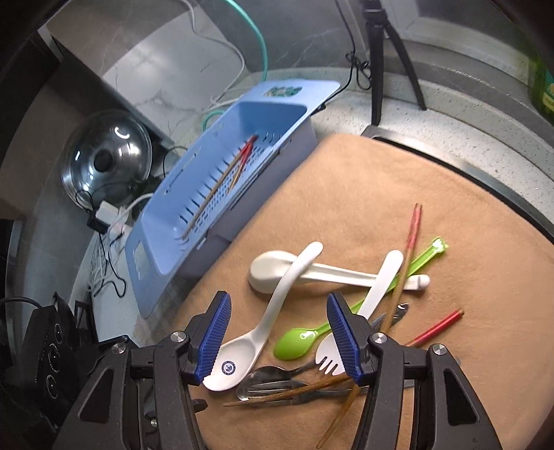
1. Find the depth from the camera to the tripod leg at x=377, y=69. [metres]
0.192 metres
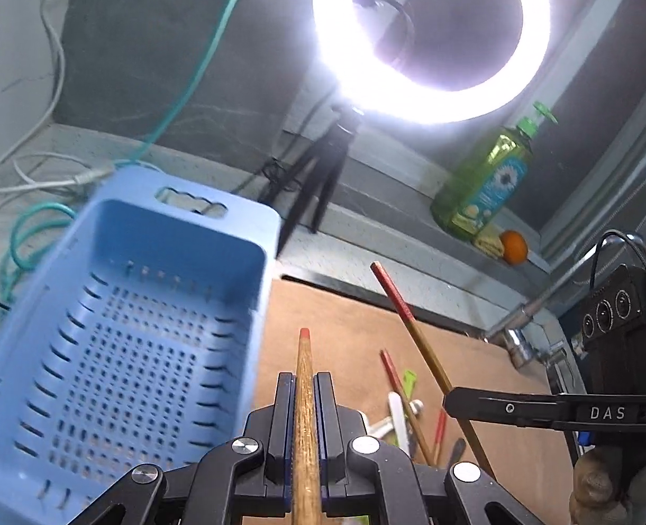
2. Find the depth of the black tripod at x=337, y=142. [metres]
0.358 metres
